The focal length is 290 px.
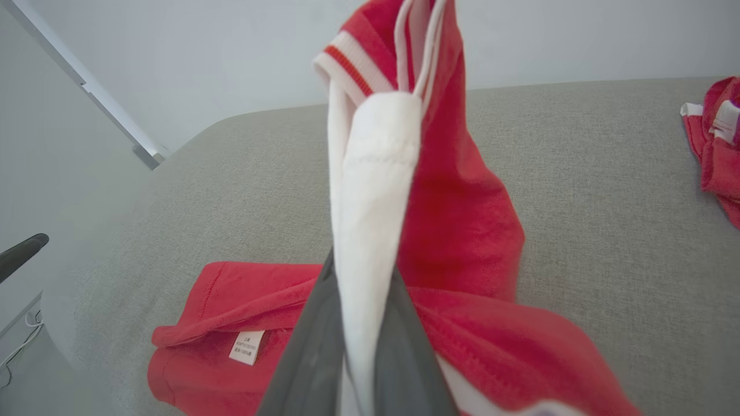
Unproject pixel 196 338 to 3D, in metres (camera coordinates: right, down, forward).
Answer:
(-0.132, 0.101, 0.213)

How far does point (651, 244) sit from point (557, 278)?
61mm

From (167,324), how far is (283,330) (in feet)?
0.506

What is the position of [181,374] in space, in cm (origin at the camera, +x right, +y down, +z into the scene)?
(-13.7, 12.2, 20.2)

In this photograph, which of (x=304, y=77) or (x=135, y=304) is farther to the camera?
(x=304, y=77)

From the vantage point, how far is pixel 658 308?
0.458 ft

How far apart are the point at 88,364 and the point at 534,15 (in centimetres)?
69.2

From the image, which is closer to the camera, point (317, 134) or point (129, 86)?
point (317, 134)

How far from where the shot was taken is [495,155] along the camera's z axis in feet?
0.795

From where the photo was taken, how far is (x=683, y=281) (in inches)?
5.83

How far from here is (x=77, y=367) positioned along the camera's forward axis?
28.7cm

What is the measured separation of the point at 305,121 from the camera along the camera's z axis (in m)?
0.461

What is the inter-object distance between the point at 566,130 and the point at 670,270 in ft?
0.424

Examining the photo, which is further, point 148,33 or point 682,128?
point 148,33

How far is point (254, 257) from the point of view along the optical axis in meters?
0.278

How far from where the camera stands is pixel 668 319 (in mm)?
136

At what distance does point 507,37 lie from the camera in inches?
16.33
